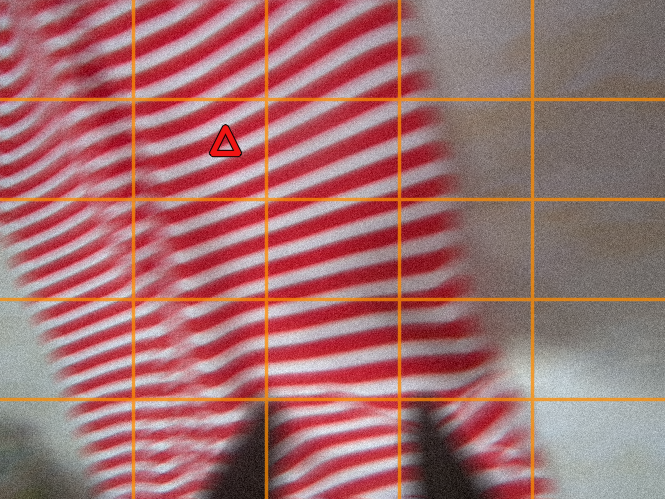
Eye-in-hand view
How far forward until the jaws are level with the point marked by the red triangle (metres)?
0.065

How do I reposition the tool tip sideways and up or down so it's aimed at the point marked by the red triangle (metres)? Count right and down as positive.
-0.039, -0.045

